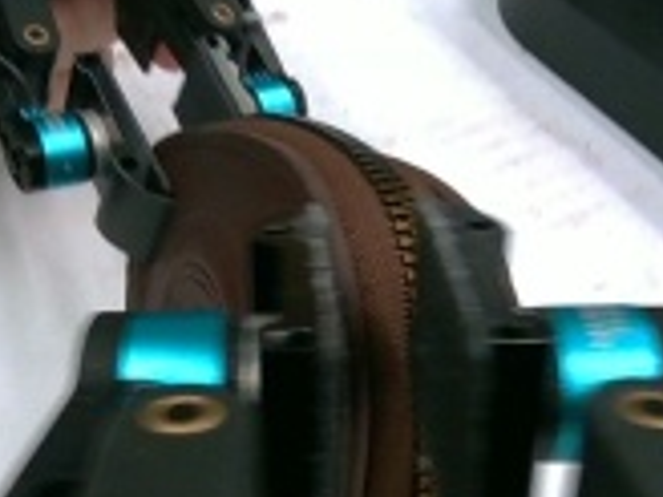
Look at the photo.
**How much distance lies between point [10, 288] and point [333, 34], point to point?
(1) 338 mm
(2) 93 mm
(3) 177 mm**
(3)

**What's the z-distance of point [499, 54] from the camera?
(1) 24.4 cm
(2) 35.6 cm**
(2)

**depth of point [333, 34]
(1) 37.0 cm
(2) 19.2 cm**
(1)

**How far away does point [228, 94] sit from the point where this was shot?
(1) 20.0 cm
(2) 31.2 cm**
(1)

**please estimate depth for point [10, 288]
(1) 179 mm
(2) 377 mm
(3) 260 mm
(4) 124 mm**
(3)

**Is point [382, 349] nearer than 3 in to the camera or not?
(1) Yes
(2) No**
(2)

